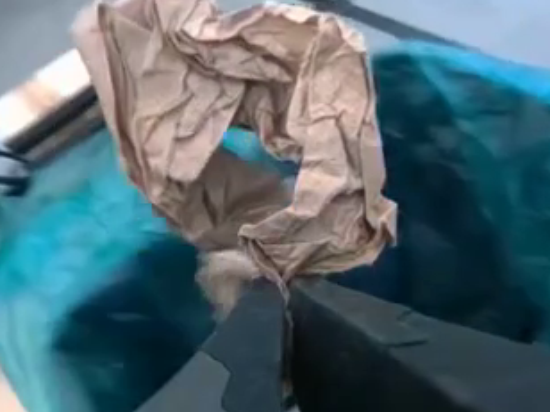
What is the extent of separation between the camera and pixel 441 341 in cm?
6.9

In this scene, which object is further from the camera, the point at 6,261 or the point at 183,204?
the point at 6,261

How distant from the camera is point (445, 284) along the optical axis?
12.11 inches

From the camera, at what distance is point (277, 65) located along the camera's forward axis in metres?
0.117

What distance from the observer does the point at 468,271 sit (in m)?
0.297

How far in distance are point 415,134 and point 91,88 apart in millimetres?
485

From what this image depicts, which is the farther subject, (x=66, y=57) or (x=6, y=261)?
(x=66, y=57)

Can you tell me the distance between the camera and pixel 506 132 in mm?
226

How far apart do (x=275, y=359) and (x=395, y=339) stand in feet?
0.047

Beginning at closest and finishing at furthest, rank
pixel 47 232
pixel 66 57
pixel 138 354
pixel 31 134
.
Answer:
1. pixel 138 354
2. pixel 47 232
3. pixel 31 134
4. pixel 66 57

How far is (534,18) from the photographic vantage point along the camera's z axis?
1.746 meters

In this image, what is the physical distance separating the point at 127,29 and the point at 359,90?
4.9 cm

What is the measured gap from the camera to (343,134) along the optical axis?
0.368 feet

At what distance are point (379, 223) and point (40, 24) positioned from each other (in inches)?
101.75

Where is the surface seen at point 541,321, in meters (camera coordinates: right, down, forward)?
(0.115, 0.050, 0.260)

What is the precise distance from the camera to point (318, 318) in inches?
3.47

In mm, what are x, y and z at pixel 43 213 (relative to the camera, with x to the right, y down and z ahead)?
(-214, 7, 516)

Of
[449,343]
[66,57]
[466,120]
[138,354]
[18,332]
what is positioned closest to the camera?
[449,343]

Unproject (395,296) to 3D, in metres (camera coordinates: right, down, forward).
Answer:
(0.063, 0.049, 0.316)

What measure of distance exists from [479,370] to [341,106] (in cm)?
6.5

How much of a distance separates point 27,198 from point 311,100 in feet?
1.626

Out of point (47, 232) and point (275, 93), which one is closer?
point (275, 93)

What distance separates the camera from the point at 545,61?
5.316 feet
